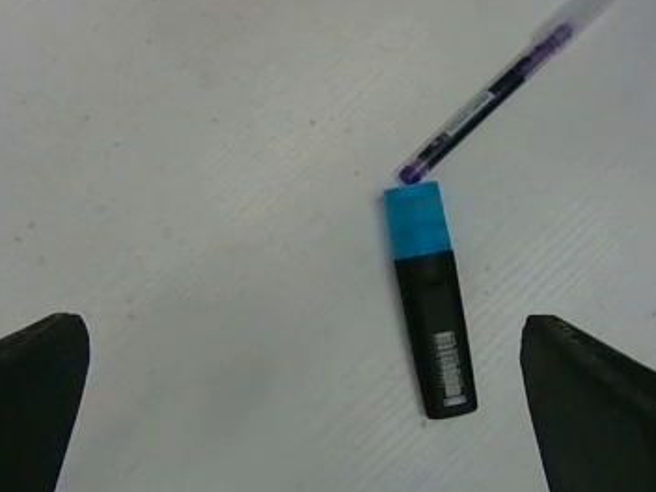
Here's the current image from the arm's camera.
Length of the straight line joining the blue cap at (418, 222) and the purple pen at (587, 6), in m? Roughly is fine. about 0.14 m
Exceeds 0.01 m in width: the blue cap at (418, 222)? yes
